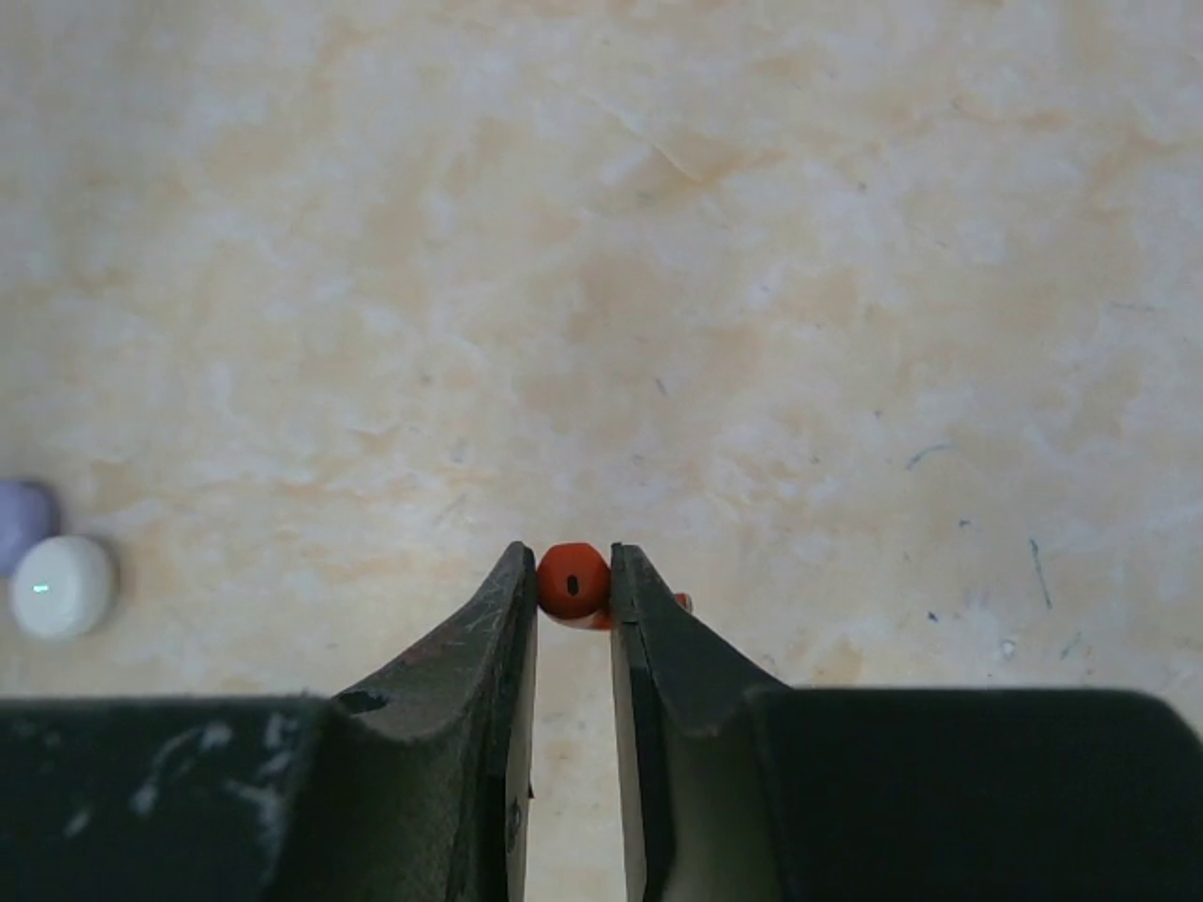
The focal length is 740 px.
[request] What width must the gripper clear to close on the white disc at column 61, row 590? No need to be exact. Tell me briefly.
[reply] It's about 5 centimeters across.
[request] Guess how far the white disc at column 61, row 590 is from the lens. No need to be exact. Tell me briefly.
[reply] 34 centimeters, roughly.
